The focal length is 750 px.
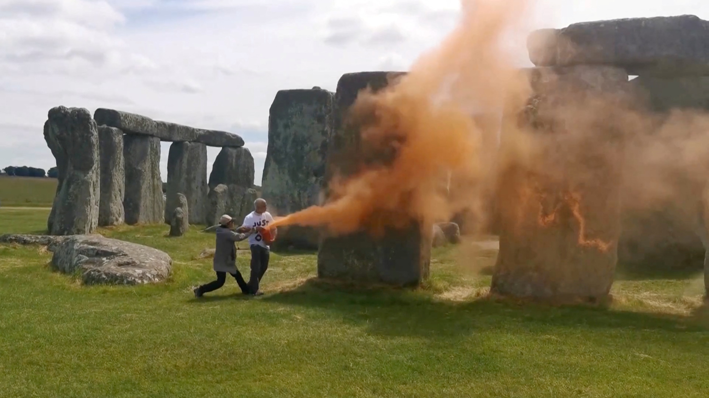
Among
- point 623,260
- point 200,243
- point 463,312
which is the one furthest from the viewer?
point 200,243

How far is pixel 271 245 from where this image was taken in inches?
738

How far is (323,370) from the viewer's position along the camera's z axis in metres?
7.05

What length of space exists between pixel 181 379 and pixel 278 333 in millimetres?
1767

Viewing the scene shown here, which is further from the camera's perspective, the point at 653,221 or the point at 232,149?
the point at 232,149

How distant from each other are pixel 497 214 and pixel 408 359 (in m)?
4.32

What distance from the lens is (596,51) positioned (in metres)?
10.5

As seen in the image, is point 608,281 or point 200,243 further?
point 200,243

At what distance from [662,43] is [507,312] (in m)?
4.42

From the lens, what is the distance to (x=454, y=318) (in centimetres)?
938

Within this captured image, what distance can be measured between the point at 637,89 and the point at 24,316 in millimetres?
9250

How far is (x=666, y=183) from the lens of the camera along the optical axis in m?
14.9

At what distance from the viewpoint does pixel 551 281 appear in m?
10.4

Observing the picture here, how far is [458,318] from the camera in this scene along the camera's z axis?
9.35 m

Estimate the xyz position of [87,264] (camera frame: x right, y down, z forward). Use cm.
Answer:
(-429, 105, 1203)

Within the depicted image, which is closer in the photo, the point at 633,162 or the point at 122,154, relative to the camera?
the point at 633,162

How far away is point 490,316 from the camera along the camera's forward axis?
372 inches

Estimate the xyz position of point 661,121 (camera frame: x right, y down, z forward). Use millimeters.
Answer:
(5151, -1296, 12547)

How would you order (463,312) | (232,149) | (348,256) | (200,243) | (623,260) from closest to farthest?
(463,312) → (348,256) → (623,260) → (200,243) → (232,149)

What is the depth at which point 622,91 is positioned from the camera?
409 inches

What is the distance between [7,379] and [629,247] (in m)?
12.8

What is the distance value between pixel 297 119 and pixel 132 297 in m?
11.2

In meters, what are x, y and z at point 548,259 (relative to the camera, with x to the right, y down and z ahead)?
(2.70, 0.84, 10.42)
